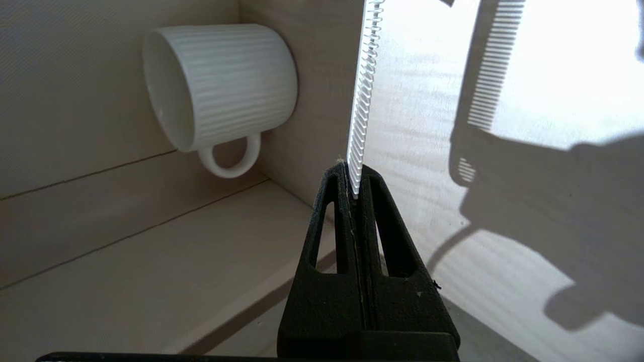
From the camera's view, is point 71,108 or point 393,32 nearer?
point 393,32

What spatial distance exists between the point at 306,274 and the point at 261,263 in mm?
188

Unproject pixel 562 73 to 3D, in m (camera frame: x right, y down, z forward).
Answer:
(0.109, -0.050, 0.150)

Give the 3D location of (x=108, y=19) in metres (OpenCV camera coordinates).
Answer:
(-0.160, -0.121, 0.241)

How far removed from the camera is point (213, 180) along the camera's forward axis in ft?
1.100

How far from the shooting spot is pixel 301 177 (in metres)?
0.324

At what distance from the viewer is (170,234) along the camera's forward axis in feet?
0.929

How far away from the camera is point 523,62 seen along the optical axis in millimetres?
159

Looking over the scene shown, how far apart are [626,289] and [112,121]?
1.179 feet

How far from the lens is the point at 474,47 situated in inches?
6.78

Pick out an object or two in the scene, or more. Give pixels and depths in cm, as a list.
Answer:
- ribbed white mug [221, 85]: 23.3 cm

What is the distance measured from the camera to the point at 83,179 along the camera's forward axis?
0.887 ft

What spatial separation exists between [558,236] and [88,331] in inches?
11.12

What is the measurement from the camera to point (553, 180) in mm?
167

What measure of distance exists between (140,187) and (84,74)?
100 mm

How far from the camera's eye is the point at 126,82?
26.6cm

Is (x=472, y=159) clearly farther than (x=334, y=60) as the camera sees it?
No

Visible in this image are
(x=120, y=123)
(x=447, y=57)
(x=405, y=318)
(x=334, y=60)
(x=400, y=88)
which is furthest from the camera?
(x=120, y=123)
